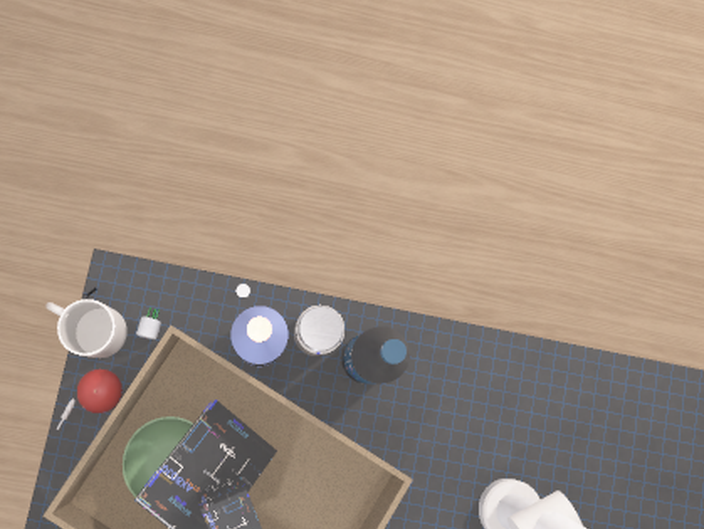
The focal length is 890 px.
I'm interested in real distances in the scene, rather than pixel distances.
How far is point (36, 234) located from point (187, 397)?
0.908 meters

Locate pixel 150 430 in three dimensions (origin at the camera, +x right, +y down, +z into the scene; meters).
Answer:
(-0.297, 0.245, 1.320)

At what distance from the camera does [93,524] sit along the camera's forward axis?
1272 millimetres

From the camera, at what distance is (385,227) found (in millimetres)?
2150

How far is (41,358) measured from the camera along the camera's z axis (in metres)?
2.029

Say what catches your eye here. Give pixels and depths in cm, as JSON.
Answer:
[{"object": "book", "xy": [202, 469], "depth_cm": 126.3}, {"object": "mug", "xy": [89, 328], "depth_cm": 134.6}, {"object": "bottle", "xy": [375, 356], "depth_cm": 115.0}]

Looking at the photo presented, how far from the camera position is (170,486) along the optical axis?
1.239 m

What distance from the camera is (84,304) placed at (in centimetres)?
127.6

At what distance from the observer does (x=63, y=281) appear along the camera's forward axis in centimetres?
205.7

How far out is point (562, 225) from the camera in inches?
86.44

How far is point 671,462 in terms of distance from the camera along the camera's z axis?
55.60 inches

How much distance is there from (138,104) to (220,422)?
1088 millimetres

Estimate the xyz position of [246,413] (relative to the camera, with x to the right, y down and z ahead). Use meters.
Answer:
(-0.160, 0.226, 1.354)
